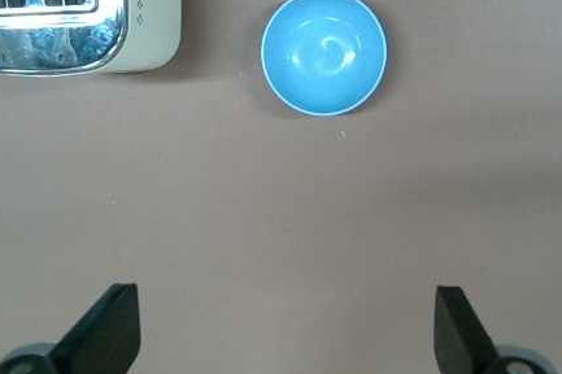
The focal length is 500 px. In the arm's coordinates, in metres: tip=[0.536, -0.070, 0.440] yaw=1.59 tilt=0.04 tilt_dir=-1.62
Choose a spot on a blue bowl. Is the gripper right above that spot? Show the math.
Blue bowl: at (323, 42)
Going straight down, the gripper lands at: (324, 146)
Offset right in the picture: about 0.002 m
Offset up in the picture: about 0.123 m
Picture right, in the arm's axes = (cos(yaw), sin(yaw)) = (cos(1.59), sin(1.59)) = (-0.019, 1.000)
Picture up, in the arm's axes = (-sin(yaw), cos(yaw)) = (-1.000, -0.019)
Move = offset right * picture right + offset up * picture up = 0.002 * (-0.019, 1.000) + 0.123 * (-1.000, -0.019) = (-0.123, 0.000) m
Goal = tip + move = (0.536, -0.070) + (-0.123, 0.000) = (0.413, -0.070) m
Length of the move = sqrt((-0.123)^2 + 0.000^2) = 0.123 m
Lined up (within 0.02 m)? 0.123 >= 0.02, so no
